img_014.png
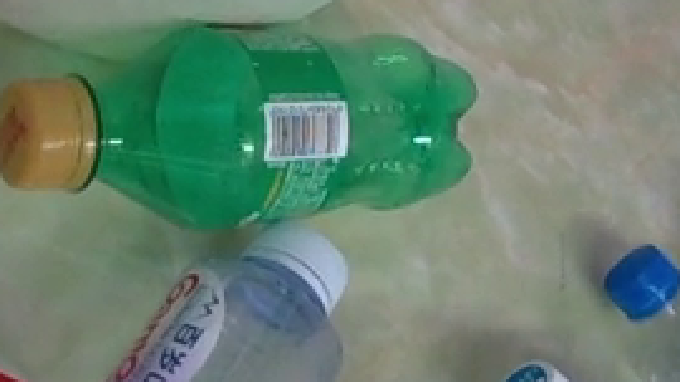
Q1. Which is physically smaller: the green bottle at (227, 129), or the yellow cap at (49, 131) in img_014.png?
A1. The yellow cap.

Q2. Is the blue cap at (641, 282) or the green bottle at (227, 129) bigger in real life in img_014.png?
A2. The green bottle.

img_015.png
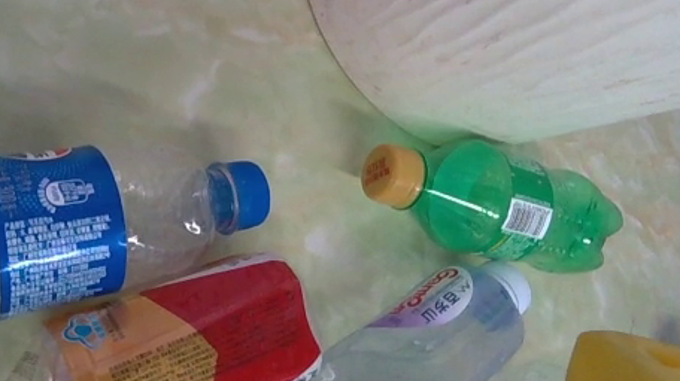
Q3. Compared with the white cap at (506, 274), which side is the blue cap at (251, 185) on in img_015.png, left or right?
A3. Left.

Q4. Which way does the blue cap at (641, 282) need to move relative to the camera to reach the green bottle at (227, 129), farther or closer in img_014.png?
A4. Closer.

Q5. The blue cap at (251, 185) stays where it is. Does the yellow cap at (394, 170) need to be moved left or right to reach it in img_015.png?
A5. Left.

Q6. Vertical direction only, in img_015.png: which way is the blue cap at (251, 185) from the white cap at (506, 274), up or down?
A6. Up.

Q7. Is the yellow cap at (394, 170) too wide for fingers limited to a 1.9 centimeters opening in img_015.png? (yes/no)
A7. Yes.

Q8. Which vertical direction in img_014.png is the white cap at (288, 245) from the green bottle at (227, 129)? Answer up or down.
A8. Down.

